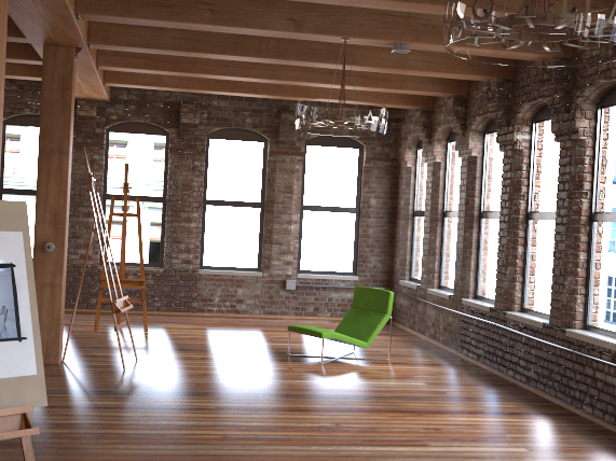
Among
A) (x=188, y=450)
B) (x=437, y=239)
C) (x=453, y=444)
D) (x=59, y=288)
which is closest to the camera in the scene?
(x=188, y=450)

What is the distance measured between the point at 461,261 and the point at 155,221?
5.05 m

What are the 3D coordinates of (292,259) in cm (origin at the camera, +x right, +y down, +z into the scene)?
(-23, 44, 1459)

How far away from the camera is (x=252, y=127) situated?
14371 millimetres

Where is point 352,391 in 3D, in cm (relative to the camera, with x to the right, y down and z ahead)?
(40, 146, 866)

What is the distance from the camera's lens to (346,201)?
14.8m

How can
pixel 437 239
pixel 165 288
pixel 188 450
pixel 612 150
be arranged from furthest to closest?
pixel 165 288 → pixel 437 239 → pixel 612 150 → pixel 188 450

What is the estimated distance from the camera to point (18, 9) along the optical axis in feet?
25.0

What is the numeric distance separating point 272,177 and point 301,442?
8228mm

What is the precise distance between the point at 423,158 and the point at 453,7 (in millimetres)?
10241

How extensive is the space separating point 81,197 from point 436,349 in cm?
571

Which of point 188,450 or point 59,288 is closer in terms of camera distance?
point 188,450

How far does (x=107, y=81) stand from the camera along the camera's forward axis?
12197 millimetres

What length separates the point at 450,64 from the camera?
32.4 feet

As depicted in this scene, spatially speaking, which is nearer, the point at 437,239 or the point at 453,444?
the point at 453,444

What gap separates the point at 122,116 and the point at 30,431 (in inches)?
405

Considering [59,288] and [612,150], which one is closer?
[612,150]

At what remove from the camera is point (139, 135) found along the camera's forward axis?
47.0ft

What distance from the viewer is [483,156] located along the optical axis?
11.3m

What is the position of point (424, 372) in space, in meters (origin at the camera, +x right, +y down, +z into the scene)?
(1.22, 1.49, 9.99)

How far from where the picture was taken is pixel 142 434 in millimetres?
6620

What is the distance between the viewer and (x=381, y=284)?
48.5 feet

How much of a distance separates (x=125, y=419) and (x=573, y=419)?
363 cm
